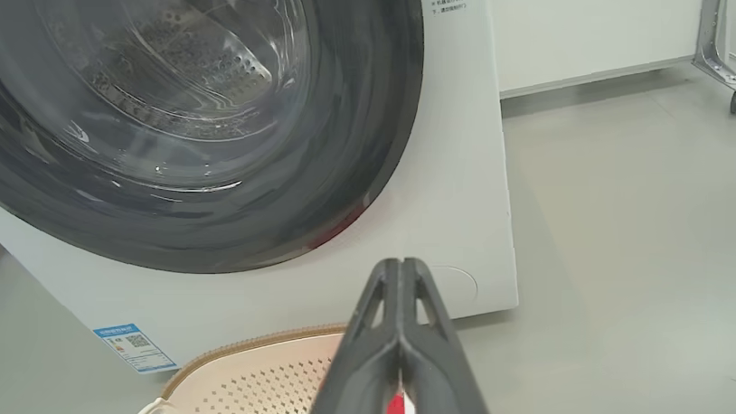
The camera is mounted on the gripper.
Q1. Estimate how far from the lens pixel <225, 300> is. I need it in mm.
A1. Around 606 mm.

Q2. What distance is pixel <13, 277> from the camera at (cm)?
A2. Around 120.5 cm.

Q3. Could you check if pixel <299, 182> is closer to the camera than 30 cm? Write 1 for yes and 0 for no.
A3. 0

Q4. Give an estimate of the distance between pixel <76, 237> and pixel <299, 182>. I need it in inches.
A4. Around 10.0 in.

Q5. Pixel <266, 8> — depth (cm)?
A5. Around 44.0 cm.

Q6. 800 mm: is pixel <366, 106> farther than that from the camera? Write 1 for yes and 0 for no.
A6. 0

